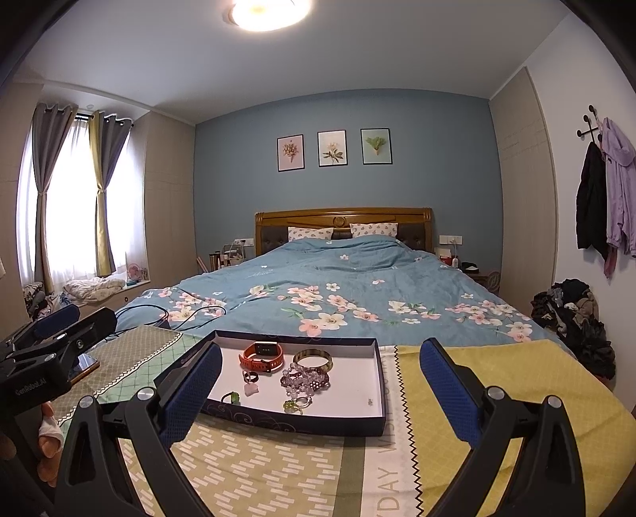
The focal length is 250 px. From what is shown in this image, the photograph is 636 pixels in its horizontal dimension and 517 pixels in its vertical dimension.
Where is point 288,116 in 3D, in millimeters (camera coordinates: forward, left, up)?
(2324, 351, 1798)

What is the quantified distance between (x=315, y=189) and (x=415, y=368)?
235.0cm

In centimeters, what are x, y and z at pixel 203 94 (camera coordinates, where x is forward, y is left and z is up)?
(184.8, 123.8, 193.0)

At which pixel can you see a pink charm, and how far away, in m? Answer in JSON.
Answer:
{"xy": [252, 389], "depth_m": 0.306}

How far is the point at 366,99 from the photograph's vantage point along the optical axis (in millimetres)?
2104

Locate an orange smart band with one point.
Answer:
(262, 356)

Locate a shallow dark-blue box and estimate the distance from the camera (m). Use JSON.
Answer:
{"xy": [294, 423], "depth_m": 0.227}

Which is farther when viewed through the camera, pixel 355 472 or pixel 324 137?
pixel 324 137

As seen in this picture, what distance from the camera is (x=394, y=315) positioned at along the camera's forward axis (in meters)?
0.816

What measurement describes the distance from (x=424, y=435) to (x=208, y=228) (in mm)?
3115

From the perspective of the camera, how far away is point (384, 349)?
398 mm

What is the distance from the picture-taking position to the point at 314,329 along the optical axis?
640mm

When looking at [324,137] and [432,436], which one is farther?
[324,137]

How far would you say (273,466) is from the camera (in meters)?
0.182

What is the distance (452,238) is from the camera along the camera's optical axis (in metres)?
2.216

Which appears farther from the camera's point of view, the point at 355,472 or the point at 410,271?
the point at 410,271

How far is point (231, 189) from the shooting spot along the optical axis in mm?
2643

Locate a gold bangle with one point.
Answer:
(312,360)

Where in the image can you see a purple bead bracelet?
(303,379)

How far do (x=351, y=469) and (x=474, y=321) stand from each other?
683 mm

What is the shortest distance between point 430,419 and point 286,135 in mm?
2795

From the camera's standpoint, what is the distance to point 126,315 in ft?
2.556
